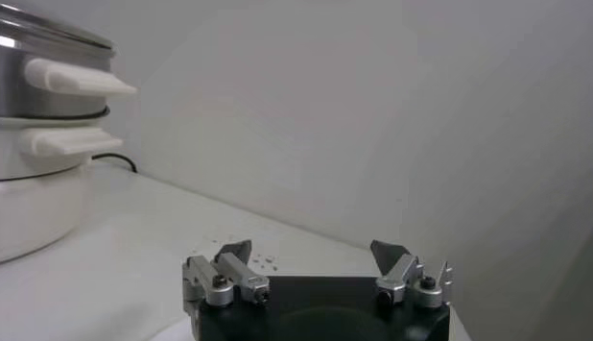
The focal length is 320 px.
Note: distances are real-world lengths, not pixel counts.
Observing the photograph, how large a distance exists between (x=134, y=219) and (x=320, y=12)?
0.437 m

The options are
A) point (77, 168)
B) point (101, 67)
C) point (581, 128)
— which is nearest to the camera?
point (101, 67)

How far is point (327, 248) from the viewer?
555 mm

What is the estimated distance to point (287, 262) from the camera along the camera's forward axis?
0.467 m

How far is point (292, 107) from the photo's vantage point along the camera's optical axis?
22.26 inches

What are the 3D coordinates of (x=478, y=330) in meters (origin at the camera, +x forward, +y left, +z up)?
(0.590, -0.344, -0.303)

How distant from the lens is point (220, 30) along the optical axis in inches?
22.33

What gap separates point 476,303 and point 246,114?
549mm

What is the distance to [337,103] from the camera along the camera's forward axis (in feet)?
1.808

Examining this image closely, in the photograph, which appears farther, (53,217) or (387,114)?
(387,114)

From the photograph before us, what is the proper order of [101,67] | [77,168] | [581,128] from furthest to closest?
1. [581,128]
2. [77,168]
3. [101,67]

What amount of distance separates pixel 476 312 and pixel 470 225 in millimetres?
173

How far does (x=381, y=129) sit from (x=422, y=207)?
6.26 inches

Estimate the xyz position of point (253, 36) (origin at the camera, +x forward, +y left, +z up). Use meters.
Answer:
(0.558, 0.075, 0.233)

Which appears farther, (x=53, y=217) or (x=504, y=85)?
(x=504, y=85)

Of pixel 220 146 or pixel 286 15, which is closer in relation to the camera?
pixel 286 15

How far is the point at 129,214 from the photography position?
471 mm

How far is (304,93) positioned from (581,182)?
481 millimetres

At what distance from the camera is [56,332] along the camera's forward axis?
0.829 feet

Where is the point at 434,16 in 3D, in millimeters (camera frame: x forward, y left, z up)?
(502, -218, 242)

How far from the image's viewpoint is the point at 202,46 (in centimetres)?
57.7

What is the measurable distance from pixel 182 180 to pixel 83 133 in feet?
1.018

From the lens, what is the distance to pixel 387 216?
0.576 meters
